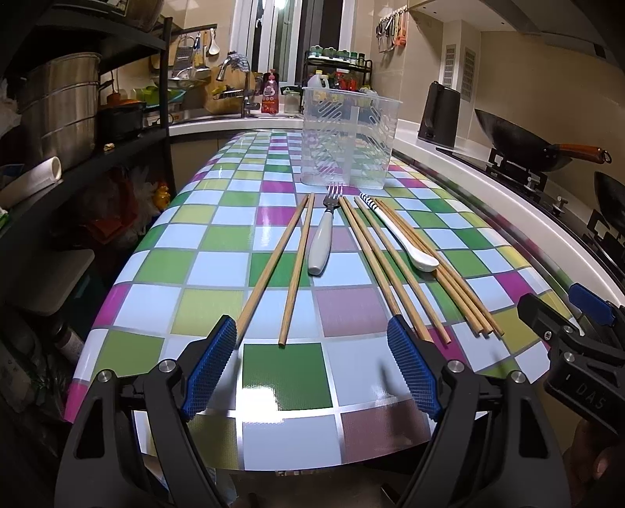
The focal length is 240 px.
What's the camera's distance to the point at (461, 352)?
A) 26.3 centimetres
B) 7.4 centimetres
C) 14.0 centimetres
D) 49.5 centimetres
C
What's the camera's distance to the point at (318, 169)?
A) 36.0 centimetres
B) 23.6 centimetres
C) 15.4 centimetres
A
What's the camera's distance to the point at (435, 330)?
A) 4.5 centimetres
B) 8.3 centimetres
C) 28.4 centimetres
D) 15.4 centimetres
D
What's the camera's distance to the point at (213, 224)?
A) 53.3 centimetres
B) 24.4 centimetres
B
What's the camera's distance to the point at (319, 384)?
A) 19.0 centimetres
B) 7.7 centimetres
C) 29.9 centimetres
D) 12.1 centimetres
D
What's the camera's distance to the point at (184, 362)?
A) 3.9 centimetres
B) 7.2 centimetres
B
What is the Euclidean distance between the point at (461, 352) and the point at (213, 224)?
A) 37.5 centimetres
B) 26.1 centimetres
B
need distance the point at (184, 362) to the point at (318, 169)
A) 139.7 centimetres
B) 34.0 centimetres
C) 68.9 centimetres
B
